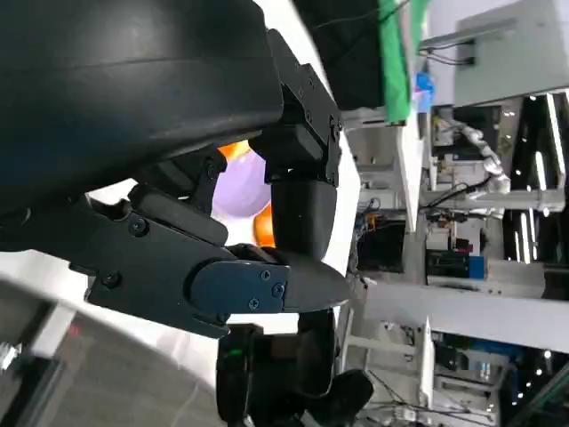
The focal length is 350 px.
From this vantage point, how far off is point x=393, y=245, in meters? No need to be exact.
~2.60 meters
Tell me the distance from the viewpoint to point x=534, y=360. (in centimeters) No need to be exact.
~378 centimeters
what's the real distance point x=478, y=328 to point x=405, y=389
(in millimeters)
~755 millimeters
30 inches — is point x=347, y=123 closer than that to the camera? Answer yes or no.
no
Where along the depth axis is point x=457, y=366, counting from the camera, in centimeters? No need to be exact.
~371 centimeters
